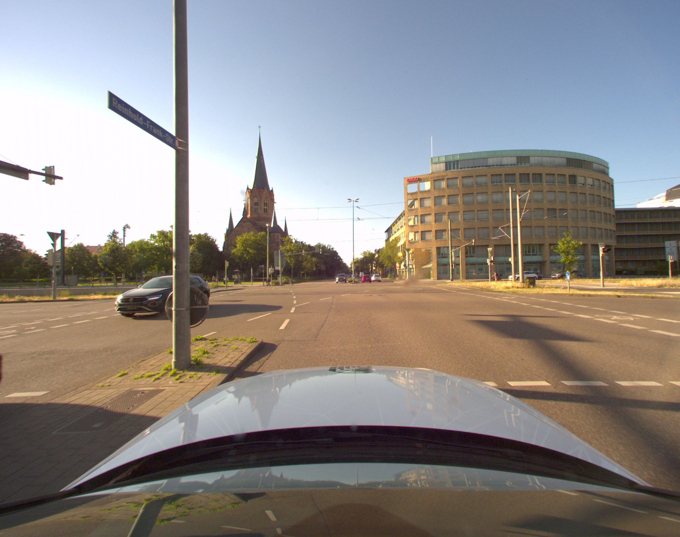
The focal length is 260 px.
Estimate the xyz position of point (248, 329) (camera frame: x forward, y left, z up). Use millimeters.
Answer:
(7363, 2533, -1659)

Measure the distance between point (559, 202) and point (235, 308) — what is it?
64.2 meters

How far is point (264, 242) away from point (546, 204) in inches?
2714

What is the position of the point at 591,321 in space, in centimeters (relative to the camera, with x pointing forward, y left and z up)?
(711, -701, -145)

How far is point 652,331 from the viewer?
19.3 feet

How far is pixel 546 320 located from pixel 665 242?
253ft

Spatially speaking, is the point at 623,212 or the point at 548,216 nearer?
the point at 548,216

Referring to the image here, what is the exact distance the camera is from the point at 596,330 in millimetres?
6025

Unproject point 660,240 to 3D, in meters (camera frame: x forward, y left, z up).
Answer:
(63.37, -80.56, 6.91)

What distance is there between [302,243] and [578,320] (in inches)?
2550

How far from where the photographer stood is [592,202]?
53739mm

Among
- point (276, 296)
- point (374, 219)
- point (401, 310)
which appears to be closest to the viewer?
point (401, 310)

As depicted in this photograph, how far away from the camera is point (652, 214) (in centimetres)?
6555

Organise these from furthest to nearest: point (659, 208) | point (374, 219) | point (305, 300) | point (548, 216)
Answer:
point (659, 208), point (548, 216), point (374, 219), point (305, 300)

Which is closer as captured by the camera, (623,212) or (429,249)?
(429,249)

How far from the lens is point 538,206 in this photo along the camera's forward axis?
5068 centimetres

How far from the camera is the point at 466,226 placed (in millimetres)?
52167

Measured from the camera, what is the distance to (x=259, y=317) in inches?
361

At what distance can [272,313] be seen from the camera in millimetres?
9920

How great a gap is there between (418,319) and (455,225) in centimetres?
5073

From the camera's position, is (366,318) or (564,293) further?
(564,293)

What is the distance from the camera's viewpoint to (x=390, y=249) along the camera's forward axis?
67764mm

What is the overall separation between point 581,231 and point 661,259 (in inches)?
1320
